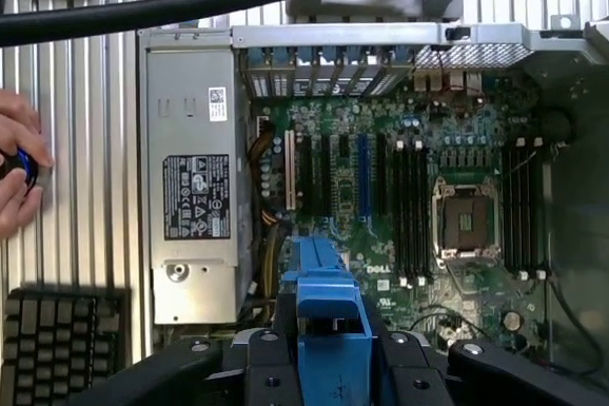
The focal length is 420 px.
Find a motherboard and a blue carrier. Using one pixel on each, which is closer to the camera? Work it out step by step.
Motherboard: at (419, 209), depth ~ 46.6 cm
Blue carrier: at (330, 340), depth ~ 11.4 cm
Comparison: 11.4 < 46.6
Closer to the camera: blue carrier
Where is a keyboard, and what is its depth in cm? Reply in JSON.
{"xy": [56, 351], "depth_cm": 44.5}
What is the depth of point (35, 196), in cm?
45.1
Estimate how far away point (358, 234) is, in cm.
46.8
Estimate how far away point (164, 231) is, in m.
0.315
